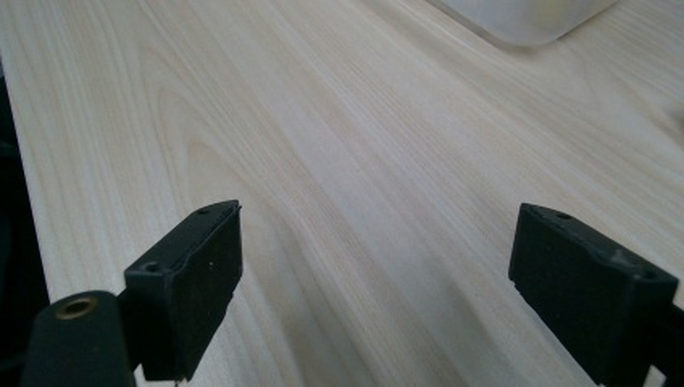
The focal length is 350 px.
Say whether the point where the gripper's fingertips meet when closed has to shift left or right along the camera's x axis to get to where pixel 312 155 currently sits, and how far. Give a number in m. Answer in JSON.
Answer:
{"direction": "left", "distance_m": 0.022}

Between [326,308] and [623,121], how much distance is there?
154 mm

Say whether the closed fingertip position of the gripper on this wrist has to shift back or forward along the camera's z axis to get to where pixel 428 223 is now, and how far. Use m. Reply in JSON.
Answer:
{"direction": "forward", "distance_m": 0.022}

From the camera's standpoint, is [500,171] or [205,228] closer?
[205,228]

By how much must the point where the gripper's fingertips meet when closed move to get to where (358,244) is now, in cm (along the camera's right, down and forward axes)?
(-0.2, 1.3, 1.9)

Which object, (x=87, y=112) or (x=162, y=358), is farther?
(x=87, y=112)

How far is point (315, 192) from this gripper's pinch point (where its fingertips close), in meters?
0.037

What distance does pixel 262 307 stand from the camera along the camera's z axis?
12.1 cm

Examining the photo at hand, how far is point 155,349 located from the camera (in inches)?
2.42

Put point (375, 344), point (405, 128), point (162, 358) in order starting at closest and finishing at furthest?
point (162, 358) → point (375, 344) → point (405, 128)

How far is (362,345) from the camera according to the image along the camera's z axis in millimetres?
114

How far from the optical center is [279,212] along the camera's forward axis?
0.139m

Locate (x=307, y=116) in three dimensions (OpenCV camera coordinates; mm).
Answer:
(-16, -36, 164)

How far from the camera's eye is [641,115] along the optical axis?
0.158 m

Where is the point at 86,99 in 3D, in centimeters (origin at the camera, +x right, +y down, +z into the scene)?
(-12.9, -4.8, 17.6)

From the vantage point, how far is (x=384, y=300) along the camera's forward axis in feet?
0.396

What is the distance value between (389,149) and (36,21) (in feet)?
0.755

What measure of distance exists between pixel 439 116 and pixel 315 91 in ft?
0.200

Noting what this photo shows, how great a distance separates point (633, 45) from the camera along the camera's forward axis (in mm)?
180

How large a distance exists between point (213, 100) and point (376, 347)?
13.4 cm

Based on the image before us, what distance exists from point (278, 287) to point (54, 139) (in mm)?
133

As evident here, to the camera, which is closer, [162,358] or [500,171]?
[162,358]

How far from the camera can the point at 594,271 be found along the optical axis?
0.068 meters

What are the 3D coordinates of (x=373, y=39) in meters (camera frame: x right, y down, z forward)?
(0.017, -0.084, 0.190)

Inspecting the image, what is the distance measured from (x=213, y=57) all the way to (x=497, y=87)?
0.483 feet

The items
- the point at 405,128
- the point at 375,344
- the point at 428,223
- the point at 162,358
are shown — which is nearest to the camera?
the point at 162,358

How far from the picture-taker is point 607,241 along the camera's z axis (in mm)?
71
